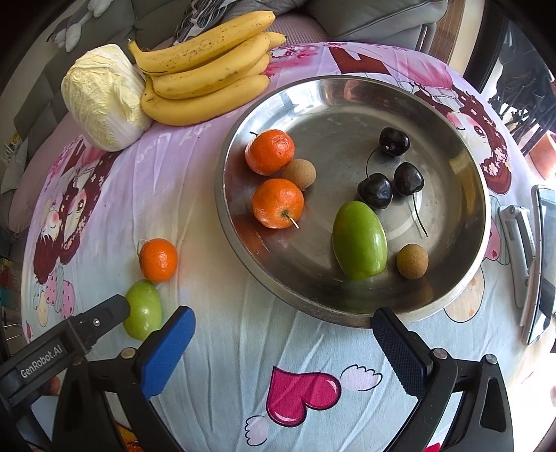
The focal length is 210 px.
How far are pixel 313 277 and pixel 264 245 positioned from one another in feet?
0.138

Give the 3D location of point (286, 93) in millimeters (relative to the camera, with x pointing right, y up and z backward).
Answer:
(5, 150, -173)

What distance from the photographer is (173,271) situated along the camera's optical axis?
16.0 cm

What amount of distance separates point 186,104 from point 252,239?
19.9 cm

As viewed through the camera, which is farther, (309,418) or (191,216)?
(191,216)

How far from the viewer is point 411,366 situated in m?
0.062

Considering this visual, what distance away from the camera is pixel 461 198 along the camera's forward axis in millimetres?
141

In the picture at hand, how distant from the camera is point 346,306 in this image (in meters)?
0.125

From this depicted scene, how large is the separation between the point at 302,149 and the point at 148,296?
0.189 m

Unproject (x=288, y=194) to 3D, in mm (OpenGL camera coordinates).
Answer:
(4, 34, -142)

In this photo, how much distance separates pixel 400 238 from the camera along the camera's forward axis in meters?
0.152

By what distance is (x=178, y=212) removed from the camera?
0.610 feet

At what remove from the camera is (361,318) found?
0.113 meters

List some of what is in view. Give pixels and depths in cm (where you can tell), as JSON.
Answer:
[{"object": "smooth oval green fruit", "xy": [360, 240], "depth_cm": 12.5}, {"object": "rough brown longan", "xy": [300, 173], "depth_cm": 15.6}, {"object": "crinkly pale napa cabbage", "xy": [104, 97]}, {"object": "printed cotton cloth", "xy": [278, 348], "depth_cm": 13.8}]

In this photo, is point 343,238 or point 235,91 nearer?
point 343,238

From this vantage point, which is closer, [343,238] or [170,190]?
[343,238]

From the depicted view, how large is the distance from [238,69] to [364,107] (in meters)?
0.149

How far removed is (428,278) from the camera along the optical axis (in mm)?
132
